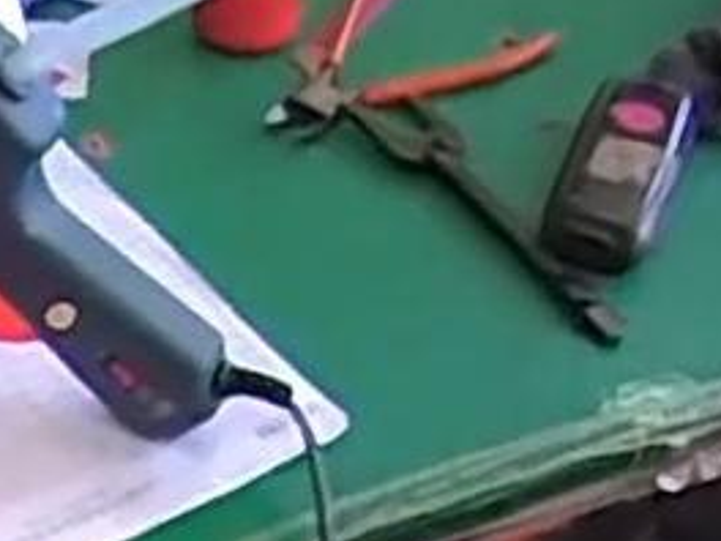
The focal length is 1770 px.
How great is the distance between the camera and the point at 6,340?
638mm

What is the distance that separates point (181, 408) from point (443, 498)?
0.318ft

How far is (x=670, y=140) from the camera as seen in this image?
0.748m

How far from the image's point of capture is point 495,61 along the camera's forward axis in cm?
81.9

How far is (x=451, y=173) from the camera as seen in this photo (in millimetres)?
764

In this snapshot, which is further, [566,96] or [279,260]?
[566,96]

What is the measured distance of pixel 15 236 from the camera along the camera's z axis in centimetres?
59.3

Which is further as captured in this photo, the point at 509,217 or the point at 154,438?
the point at 509,217

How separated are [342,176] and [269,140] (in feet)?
0.140

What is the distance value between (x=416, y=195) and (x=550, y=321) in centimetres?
8.7

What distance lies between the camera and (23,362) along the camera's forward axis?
63.8 centimetres

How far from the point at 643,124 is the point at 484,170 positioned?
0.224 feet

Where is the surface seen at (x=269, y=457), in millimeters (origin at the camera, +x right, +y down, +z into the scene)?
(-32, 66, 619)

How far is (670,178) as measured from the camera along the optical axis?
0.740 meters

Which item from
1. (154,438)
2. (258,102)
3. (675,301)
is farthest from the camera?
(258,102)

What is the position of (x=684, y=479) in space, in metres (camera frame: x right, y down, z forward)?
(0.120, 0.078, 0.671)

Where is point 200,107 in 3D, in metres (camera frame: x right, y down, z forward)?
(-0.071, -0.072, 0.783)

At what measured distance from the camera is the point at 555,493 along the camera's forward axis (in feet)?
2.100

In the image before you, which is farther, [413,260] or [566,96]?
[566,96]

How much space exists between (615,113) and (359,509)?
0.786 ft

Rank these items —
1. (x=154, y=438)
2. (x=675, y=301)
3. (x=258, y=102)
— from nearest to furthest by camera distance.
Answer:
1. (x=154, y=438)
2. (x=675, y=301)
3. (x=258, y=102)

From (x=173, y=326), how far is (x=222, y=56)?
226mm

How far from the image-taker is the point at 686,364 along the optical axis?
0.668 metres
